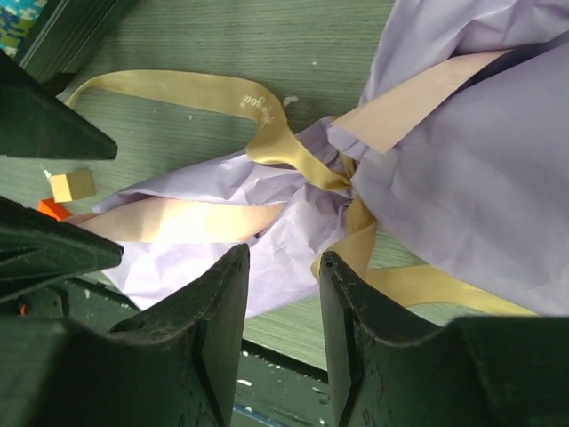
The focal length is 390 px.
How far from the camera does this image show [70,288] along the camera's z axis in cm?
41.6

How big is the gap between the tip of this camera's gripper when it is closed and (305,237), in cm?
4.9

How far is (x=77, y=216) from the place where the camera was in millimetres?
242

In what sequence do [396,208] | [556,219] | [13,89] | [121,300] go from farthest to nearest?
[121,300] → [13,89] → [396,208] → [556,219]

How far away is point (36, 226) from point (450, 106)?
0.166 metres

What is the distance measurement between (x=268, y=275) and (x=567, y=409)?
0.633 ft

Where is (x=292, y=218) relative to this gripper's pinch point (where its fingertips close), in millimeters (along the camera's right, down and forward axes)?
(5, -15, 45)

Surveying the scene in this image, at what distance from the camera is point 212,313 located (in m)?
0.086

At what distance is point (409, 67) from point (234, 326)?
10.8 cm

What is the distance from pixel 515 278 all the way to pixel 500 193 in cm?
2.9

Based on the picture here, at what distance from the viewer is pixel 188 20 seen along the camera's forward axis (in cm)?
26.6

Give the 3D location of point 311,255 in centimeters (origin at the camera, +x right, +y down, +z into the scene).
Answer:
(1.4, 2.2, 20.1)

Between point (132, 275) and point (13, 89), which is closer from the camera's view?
point (13, 89)

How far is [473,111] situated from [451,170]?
21 mm

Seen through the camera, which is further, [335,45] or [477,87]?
[335,45]

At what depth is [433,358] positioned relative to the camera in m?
0.043

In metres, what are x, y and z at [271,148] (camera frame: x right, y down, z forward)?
(-0.006, -0.031, 0.183)

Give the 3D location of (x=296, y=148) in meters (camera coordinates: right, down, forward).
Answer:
(0.005, -0.030, 0.175)

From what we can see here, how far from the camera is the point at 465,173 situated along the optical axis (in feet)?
0.417

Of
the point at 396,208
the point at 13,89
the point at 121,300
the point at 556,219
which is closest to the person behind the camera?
the point at 556,219

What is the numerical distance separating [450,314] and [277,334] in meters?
0.130

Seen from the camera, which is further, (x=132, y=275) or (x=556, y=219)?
(x=132, y=275)

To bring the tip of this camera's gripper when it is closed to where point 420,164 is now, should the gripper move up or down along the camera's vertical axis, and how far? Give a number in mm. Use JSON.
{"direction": "up", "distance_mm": 36}

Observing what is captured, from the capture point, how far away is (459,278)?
13.9 cm

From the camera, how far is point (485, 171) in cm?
12.2

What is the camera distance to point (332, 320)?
0.110 m

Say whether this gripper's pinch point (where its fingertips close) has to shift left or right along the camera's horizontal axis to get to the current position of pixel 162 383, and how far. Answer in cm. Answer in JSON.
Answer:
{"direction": "left", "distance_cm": 1.7}
